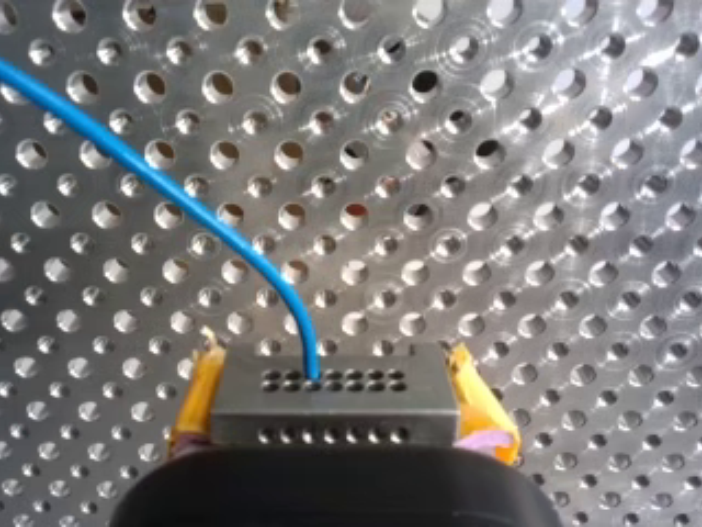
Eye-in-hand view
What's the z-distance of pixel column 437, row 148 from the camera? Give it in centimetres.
20.1 centimetres
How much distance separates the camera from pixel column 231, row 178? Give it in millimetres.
205 millimetres
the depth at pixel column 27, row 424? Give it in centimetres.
25.0 centimetres
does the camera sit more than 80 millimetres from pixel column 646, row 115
yes
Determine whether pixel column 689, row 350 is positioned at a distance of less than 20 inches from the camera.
yes
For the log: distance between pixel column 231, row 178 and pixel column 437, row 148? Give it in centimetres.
6.4 centimetres
